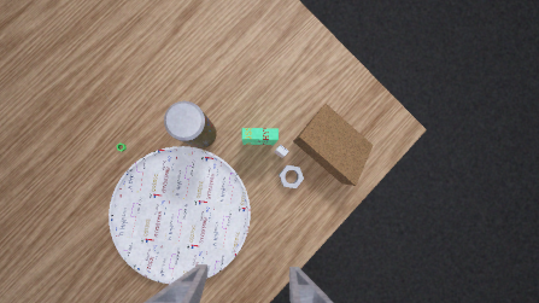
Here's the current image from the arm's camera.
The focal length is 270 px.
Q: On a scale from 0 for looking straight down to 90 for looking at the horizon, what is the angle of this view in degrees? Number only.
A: 6
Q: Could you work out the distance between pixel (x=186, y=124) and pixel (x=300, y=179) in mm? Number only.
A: 221
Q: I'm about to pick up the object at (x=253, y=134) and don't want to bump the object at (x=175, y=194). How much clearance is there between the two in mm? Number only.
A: 43
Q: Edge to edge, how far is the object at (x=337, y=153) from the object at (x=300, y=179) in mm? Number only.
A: 31
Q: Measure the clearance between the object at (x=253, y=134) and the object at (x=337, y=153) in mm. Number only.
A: 36
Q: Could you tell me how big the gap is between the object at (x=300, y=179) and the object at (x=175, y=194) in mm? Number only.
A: 64
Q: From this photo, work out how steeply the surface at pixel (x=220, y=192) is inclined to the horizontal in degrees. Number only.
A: 1
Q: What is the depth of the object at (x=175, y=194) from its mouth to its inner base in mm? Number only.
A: 20
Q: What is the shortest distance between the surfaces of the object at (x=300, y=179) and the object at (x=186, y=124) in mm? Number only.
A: 130
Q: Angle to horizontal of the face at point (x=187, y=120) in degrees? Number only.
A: 0
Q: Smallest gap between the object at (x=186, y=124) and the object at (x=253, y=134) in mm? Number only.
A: 48
